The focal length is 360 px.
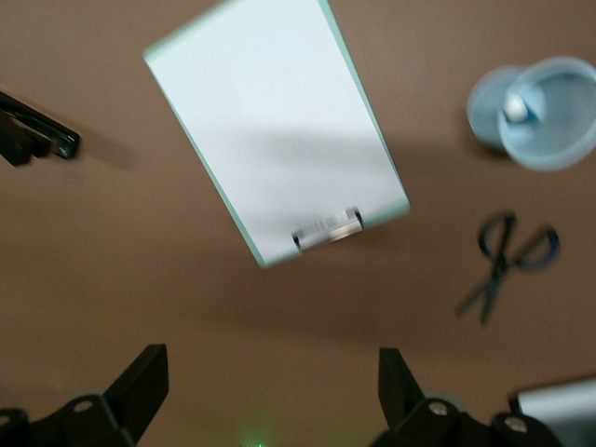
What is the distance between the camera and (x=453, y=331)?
51.6 cm

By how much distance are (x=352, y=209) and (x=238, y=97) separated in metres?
0.200

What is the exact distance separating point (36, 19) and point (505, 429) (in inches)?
23.35

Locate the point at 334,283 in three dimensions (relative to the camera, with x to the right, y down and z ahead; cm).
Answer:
(4.9, 8.3, 51.1)

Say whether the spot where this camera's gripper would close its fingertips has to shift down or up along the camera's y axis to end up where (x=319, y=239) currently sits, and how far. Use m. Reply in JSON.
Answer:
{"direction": "up", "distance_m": 0.040}

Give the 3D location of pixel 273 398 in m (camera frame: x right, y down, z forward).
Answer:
(-0.045, 0.287, 0.595)

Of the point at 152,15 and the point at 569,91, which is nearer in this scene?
the point at 569,91

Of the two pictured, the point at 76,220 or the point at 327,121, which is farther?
the point at 76,220

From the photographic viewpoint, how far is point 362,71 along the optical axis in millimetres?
416

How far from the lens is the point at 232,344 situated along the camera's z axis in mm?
568

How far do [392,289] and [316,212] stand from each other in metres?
0.154

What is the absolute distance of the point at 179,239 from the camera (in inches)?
20.30

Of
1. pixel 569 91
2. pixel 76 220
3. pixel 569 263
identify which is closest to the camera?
pixel 569 91

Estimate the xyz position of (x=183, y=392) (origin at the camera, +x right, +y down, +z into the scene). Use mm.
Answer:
(-200, 288, 615)

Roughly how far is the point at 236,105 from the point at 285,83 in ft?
0.219

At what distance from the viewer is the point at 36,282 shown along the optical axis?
1.872 ft

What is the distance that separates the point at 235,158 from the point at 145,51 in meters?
0.166

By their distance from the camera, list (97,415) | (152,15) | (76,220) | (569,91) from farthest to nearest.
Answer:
(76,220)
(152,15)
(569,91)
(97,415)

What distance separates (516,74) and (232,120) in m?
0.320

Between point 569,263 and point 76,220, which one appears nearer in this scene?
point 569,263

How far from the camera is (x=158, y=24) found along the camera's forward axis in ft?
1.388

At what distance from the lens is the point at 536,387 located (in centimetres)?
53.0

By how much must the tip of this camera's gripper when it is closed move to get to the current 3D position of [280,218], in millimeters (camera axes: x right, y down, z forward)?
(-15, -69, 322)

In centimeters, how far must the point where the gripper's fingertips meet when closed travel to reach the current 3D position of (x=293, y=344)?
41.0

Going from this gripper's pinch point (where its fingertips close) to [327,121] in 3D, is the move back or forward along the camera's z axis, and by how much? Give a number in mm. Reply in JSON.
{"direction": "forward", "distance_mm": 274}

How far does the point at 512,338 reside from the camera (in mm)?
509

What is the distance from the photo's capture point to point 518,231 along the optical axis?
1.500ft
